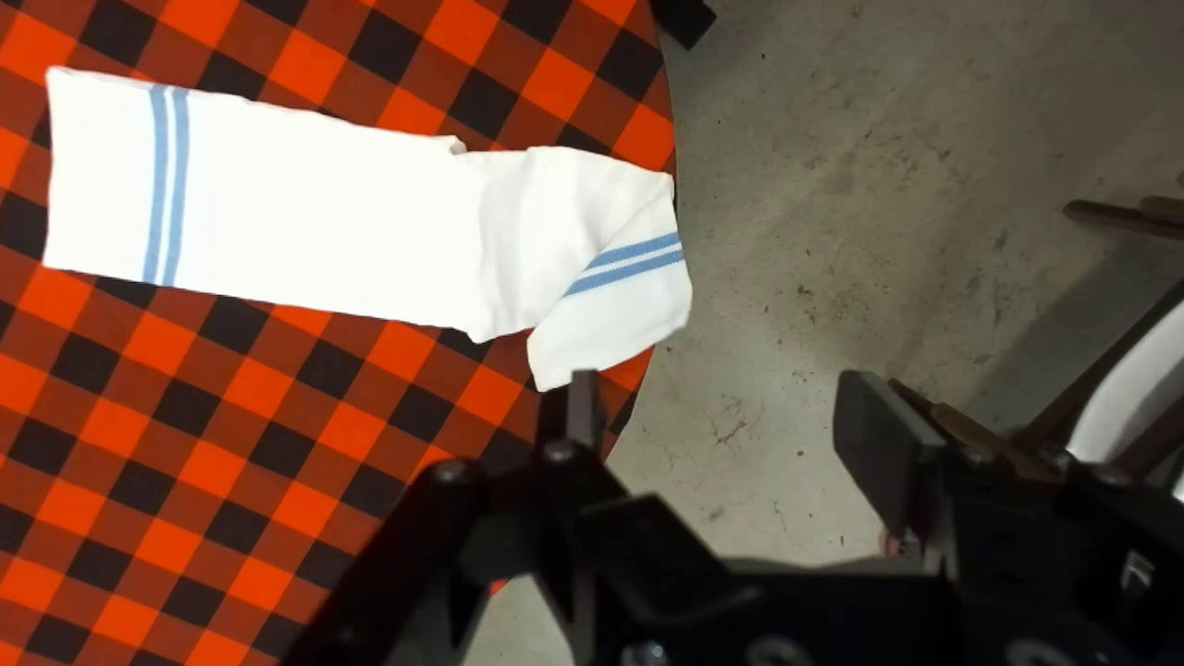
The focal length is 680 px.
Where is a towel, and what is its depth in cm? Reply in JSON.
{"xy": [324, 212], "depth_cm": 51.2}
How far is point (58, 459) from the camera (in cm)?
54.5
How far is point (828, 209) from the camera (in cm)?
133.1
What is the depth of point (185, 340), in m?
0.531
